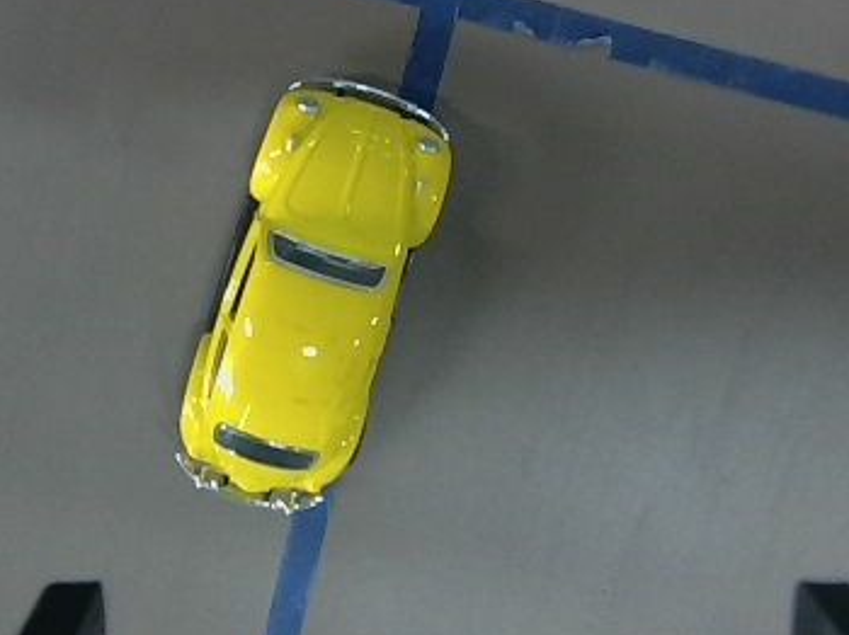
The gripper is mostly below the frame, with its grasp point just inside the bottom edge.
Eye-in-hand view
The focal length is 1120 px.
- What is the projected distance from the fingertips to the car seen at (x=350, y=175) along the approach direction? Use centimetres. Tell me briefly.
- 9.6 cm along the approach axis.
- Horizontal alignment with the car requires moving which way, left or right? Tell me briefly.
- Left!
